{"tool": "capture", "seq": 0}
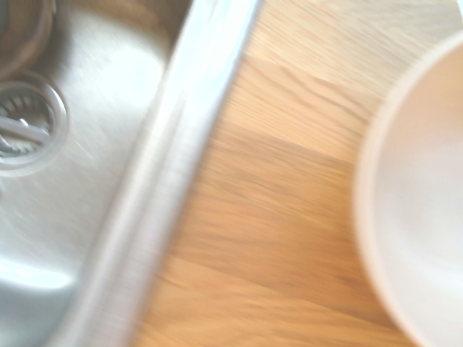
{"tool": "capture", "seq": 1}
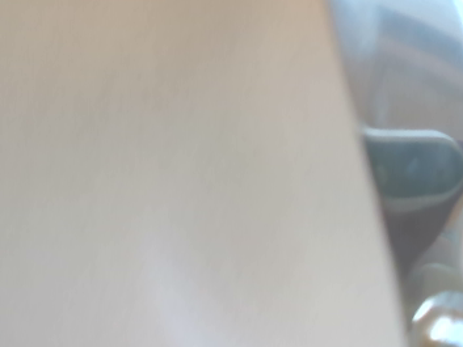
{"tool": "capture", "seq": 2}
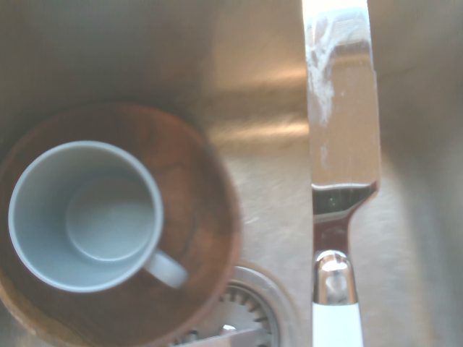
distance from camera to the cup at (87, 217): 33 centimetres
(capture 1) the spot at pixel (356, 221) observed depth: 20 centimetres
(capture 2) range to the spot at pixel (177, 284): 28 centimetres
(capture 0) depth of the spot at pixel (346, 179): 29 centimetres
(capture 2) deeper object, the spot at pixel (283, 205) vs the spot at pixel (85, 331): the spot at pixel (283, 205)
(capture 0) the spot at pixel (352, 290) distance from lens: 29 centimetres
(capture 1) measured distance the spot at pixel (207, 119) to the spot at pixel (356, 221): 5 centimetres
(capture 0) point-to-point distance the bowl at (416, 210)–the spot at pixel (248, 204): 11 centimetres
